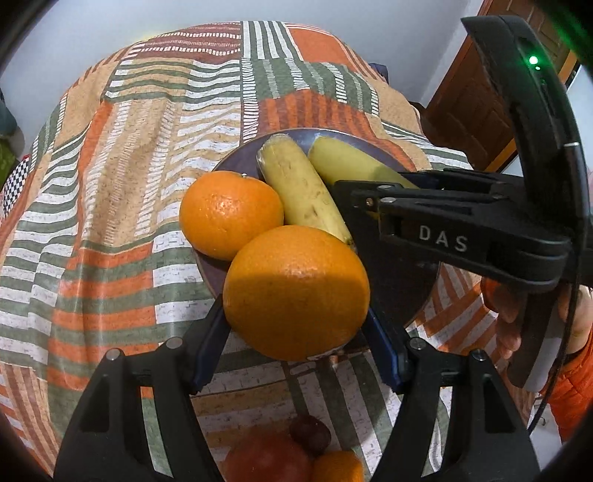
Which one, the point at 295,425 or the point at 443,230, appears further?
the point at 295,425

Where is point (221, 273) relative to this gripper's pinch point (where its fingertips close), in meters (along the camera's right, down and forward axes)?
(-0.046, -0.014, 0.004)

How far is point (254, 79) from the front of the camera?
252mm

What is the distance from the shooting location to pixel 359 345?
124 mm

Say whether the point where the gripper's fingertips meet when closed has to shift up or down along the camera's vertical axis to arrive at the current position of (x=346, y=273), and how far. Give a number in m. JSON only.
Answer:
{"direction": "up", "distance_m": 0.021}

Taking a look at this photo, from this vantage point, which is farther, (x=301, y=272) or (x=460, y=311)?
(x=460, y=311)

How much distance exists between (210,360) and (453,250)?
0.096 m

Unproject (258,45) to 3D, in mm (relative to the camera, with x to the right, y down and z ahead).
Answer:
(-68, -340, 289)

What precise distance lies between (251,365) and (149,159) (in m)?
0.204

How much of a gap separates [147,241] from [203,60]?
0.969 feet

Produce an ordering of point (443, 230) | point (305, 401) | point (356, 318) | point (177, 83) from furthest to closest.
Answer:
1. point (177, 83)
2. point (305, 401)
3. point (356, 318)
4. point (443, 230)

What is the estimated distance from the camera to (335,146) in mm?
159

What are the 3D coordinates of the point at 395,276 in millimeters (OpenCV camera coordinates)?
(71, 27, 153)

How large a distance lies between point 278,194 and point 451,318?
171mm

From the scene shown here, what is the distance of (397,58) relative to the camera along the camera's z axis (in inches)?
44.42

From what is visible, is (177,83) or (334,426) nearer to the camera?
(334,426)

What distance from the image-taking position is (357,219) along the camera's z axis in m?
0.168

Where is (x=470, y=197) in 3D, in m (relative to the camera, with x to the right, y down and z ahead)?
(0.075, -0.018, 0.076)

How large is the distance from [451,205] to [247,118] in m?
0.219

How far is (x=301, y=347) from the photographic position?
0.088m

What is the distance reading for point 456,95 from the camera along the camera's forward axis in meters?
1.264

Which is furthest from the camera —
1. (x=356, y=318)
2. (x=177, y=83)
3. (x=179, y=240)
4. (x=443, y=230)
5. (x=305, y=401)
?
(x=177, y=83)

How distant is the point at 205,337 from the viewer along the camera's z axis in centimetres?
7.7

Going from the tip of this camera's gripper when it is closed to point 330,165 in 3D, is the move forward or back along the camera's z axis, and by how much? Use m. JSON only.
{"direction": "forward", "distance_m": 0.027}

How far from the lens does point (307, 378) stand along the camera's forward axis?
12.0cm

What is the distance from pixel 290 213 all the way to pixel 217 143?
0.114 meters

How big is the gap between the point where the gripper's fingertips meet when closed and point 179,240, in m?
0.087
